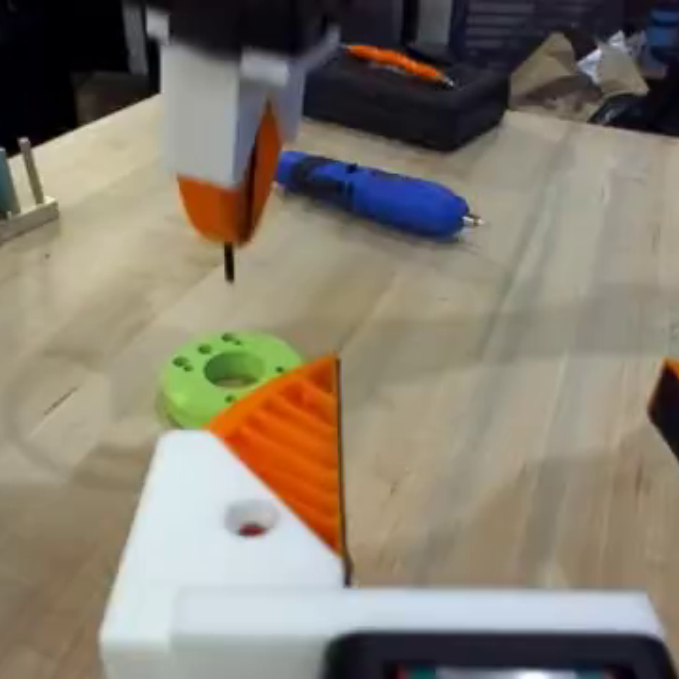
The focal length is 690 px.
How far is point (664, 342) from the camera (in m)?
0.500
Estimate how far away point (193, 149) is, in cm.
27.1
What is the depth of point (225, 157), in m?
0.270
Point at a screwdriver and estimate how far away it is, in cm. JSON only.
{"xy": [410, 204], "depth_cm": 60.0}
